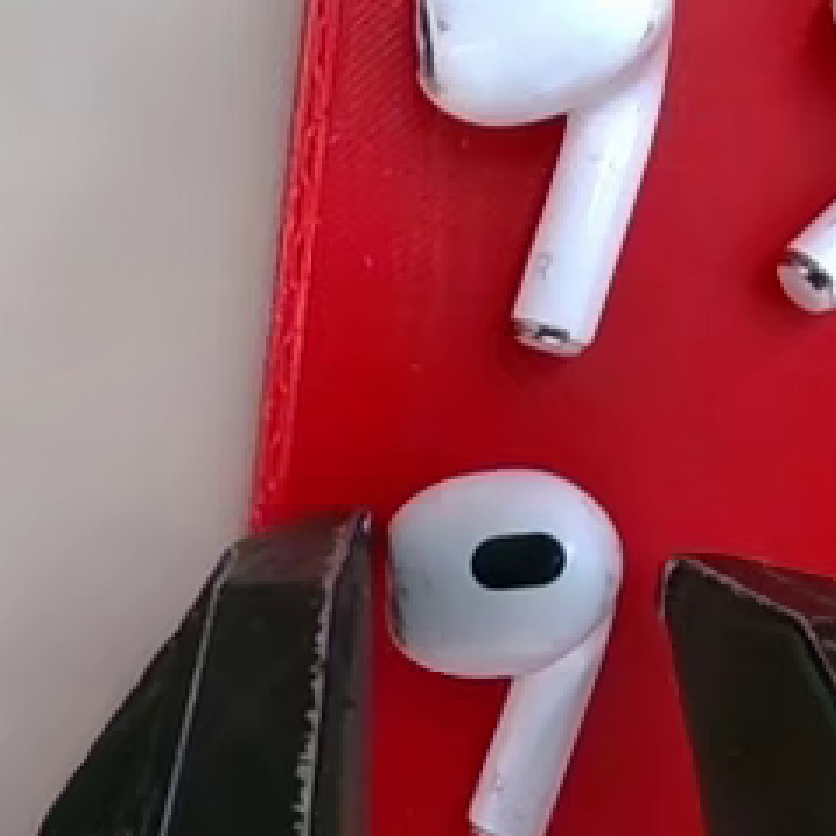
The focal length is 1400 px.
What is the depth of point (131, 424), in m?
0.105
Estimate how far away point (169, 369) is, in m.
0.104
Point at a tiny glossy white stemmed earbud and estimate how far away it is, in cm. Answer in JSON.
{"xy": [498, 554], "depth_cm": 10.1}
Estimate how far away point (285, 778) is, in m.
0.066
